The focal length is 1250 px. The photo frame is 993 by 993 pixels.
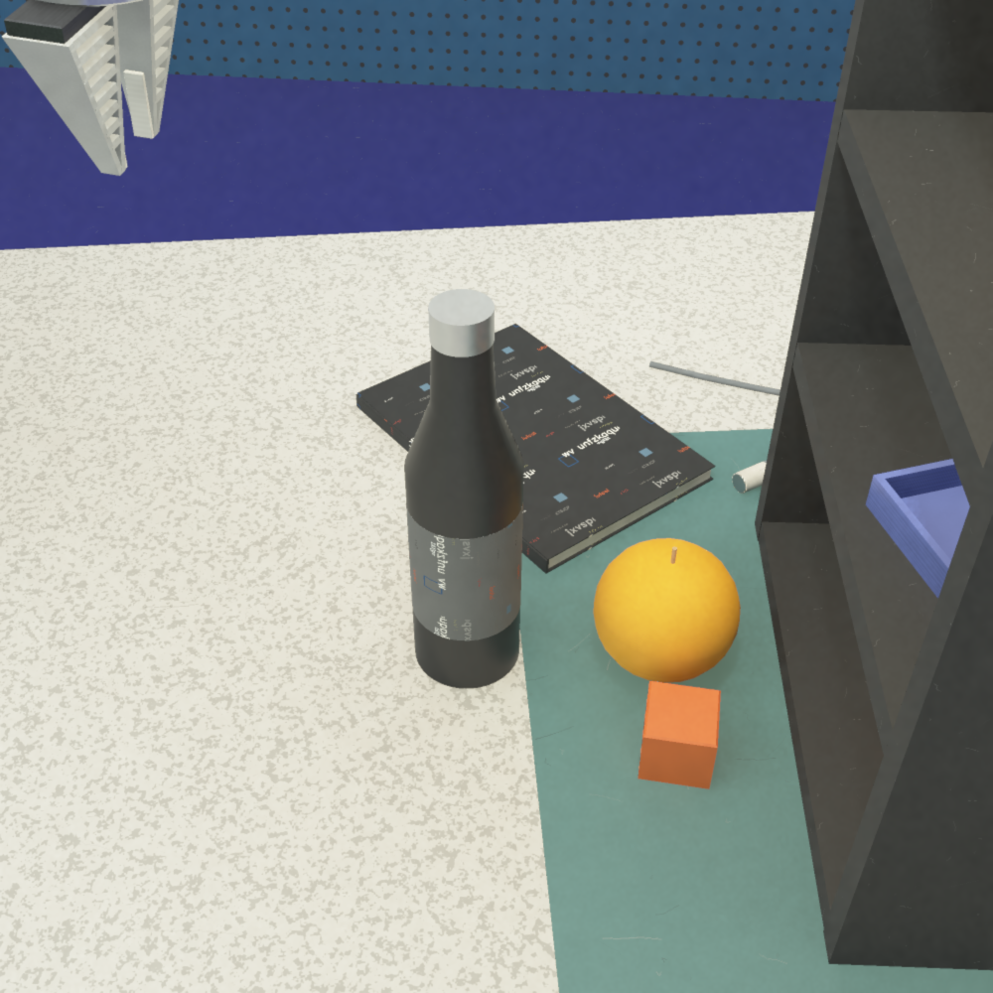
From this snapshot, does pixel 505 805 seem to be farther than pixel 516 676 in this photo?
No

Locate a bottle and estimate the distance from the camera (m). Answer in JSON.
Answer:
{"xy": [465, 505], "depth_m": 0.603}

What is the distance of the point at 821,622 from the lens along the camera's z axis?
2.329ft

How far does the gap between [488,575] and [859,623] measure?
189 mm

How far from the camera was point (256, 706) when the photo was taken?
0.684 meters

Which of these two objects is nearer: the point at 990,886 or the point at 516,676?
the point at 990,886

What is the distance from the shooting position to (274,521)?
2.609 ft

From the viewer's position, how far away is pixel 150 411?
880 millimetres

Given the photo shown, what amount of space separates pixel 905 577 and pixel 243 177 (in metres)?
2.549

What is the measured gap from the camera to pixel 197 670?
70.3 cm

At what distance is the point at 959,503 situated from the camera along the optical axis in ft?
1.905

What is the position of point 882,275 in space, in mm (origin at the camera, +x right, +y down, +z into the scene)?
(202, -116, 653)

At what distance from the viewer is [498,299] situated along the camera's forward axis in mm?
989

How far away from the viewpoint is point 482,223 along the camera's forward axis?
2.705m

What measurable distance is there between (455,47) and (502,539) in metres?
2.794

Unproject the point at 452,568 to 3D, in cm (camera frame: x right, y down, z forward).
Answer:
(-2.2, 3.6, 63.2)

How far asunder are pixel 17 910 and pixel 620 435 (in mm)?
464

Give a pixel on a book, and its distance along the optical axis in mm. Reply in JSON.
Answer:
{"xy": [562, 446], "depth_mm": 833}

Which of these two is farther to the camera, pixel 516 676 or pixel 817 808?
pixel 516 676
